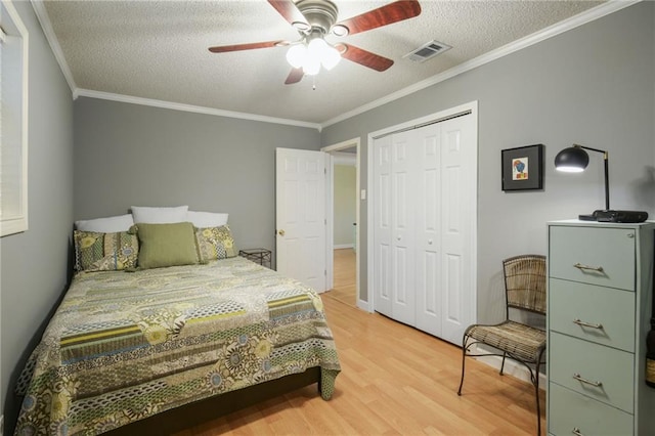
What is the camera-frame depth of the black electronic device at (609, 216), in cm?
156.2
